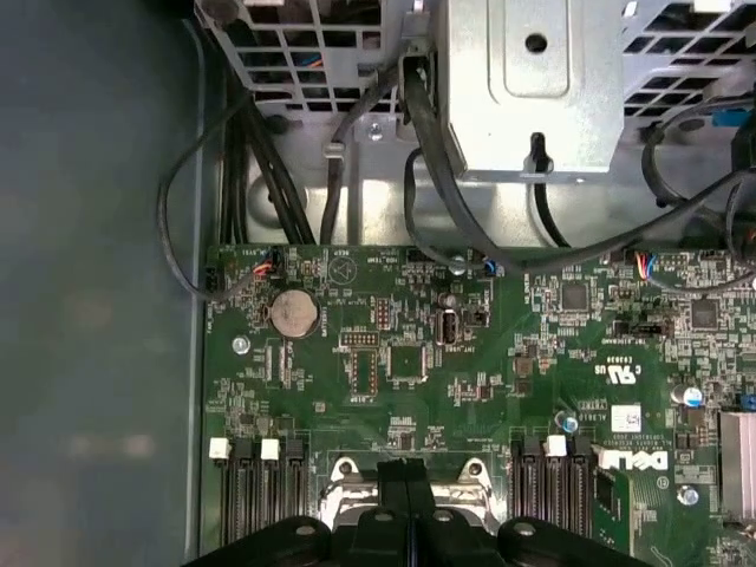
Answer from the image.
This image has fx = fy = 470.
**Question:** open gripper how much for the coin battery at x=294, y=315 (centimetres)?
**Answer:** ~2 centimetres

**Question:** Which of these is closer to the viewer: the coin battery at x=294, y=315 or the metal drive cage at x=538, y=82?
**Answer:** The metal drive cage

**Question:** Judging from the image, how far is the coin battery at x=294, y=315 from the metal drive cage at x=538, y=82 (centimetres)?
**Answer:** ~13 centimetres

